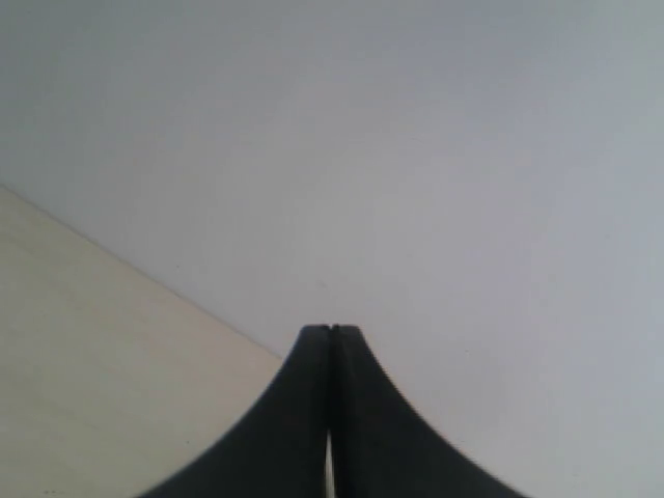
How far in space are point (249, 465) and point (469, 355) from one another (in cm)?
71.2

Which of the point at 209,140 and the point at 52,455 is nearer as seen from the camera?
the point at 52,455

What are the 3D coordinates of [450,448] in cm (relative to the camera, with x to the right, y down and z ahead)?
(1.7, 3.1, 7.2)

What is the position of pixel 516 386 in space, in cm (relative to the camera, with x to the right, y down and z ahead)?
(27.1, 23.4, 75.0)

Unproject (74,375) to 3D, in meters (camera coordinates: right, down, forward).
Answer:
(-0.218, 0.127, 0.439)

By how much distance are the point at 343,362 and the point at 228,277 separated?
0.590 m

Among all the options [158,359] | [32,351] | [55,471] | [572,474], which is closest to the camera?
[55,471]

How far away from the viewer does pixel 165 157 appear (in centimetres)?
61.4

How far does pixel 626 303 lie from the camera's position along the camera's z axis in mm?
712

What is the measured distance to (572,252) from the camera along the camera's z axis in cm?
68.2

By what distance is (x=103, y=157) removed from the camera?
24.03 inches

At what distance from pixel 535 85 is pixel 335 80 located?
236 mm

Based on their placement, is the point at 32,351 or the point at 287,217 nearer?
the point at 32,351

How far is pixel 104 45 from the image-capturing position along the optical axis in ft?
1.870

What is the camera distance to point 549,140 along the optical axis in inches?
24.81

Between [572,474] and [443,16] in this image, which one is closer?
[443,16]

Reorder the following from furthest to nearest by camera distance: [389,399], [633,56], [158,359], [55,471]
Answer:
[633,56] → [158,359] → [55,471] → [389,399]

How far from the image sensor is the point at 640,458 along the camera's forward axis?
806mm

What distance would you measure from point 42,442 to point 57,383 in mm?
64

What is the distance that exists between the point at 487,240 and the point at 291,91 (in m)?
0.315

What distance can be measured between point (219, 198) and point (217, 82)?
13.9cm

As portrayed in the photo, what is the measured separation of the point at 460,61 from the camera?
593 millimetres

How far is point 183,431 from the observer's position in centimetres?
46.9
